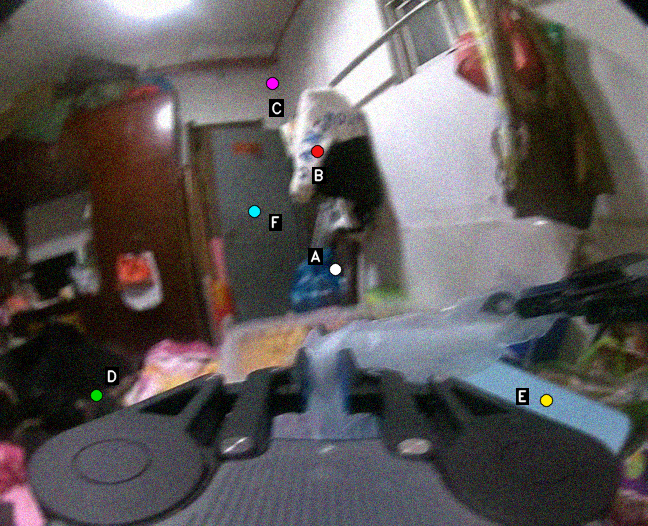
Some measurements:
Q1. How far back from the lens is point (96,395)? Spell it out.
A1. eighty-two centimetres

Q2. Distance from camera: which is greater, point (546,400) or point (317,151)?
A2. point (317,151)

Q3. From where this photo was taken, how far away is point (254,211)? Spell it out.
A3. two hundred sixty-one centimetres

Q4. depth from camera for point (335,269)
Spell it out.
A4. one hundred ninety-one centimetres

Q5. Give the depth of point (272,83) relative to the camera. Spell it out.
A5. two hundred sixty-three centimetres

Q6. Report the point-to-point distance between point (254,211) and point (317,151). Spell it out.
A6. one hundred fifty-two centimetres

